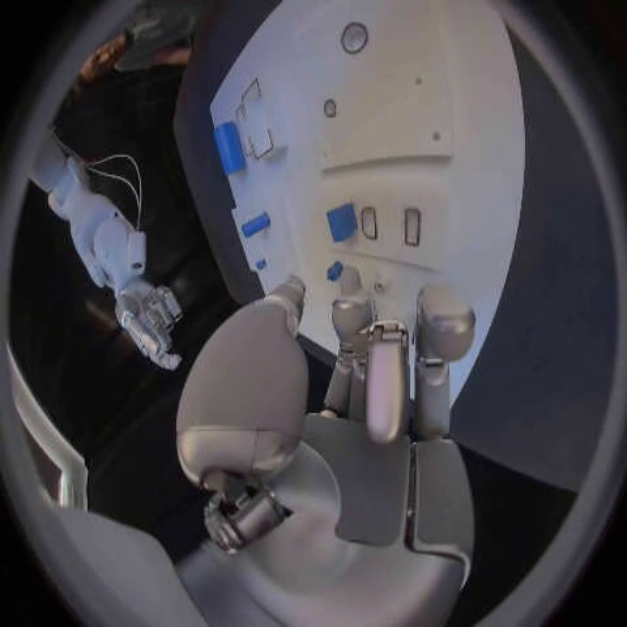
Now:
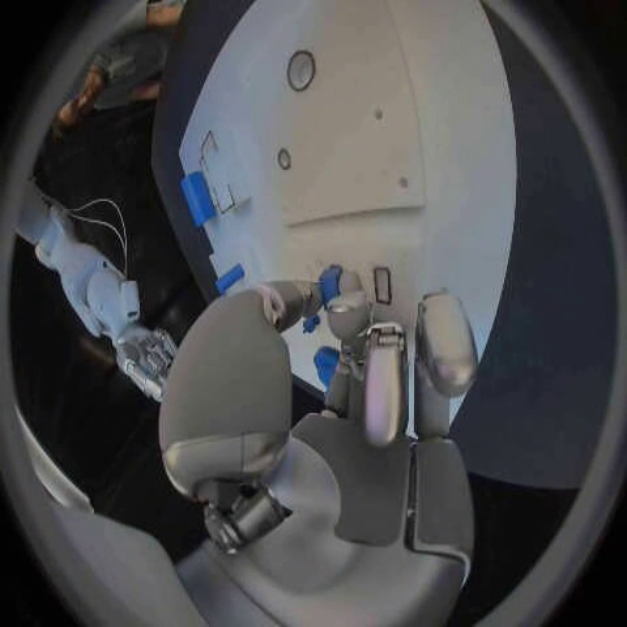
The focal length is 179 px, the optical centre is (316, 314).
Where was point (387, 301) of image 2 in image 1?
[415, 242]
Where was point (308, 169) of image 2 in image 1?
[353, 118]
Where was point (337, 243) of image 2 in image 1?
[372, 187]
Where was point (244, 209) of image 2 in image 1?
[279, 157]
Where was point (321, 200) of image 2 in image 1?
[362, 146]
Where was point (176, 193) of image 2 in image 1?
[201, 150]
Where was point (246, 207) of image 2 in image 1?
[281, 155]
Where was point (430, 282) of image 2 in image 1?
[454, 227]
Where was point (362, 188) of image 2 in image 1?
[400, 138]
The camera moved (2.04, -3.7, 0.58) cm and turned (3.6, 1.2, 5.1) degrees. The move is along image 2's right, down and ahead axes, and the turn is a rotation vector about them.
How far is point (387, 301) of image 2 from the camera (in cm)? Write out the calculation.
Match in image 1: (415, 242)
Lens distortion: too large to triangulate
Depth ~ 12.3 cm
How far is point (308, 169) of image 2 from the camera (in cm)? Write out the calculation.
Match in image 1: (353, 118)
Lens distortion: too large to triangulate
Depth ~ 10.5 cm
